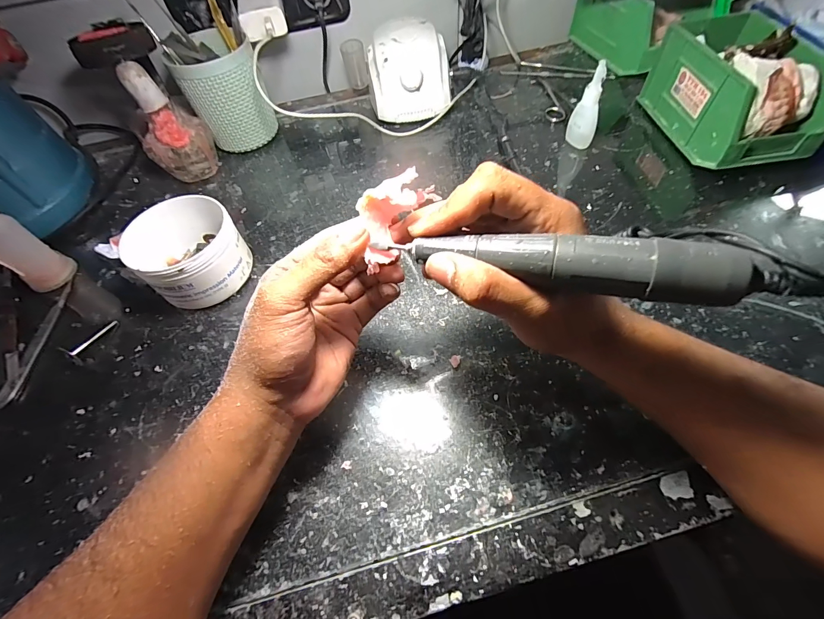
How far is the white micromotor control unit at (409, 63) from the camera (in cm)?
48.3
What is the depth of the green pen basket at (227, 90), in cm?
45.1
